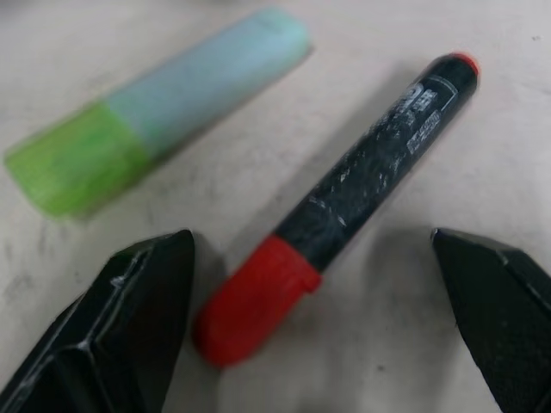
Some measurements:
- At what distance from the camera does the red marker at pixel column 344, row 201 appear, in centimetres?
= 8.9
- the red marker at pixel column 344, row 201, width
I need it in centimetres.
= 1.7
